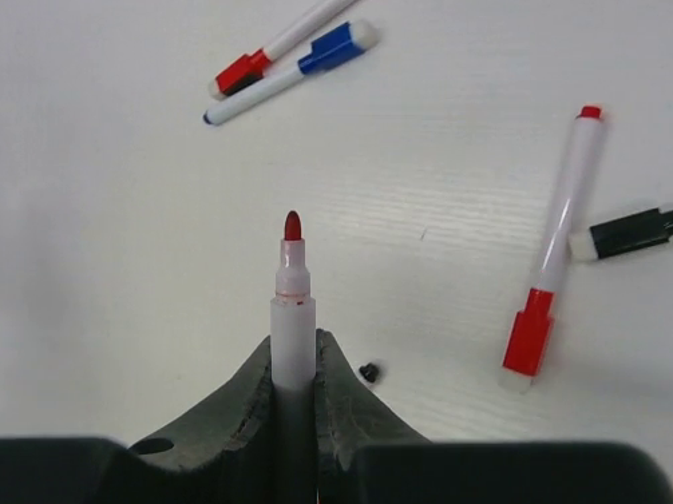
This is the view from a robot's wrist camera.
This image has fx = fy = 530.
(1) So how far away from us is the white pen seen at (292,320) in this picture?
Solution: About 10.7 cm
(2) So how far away from us is the spot at pixel (95,288) in this picture?
Solution: About 36.7 cm
(3) So how far away from us is the spot at pixel (268,141) in this picture?
Solution: About 28.7 cm
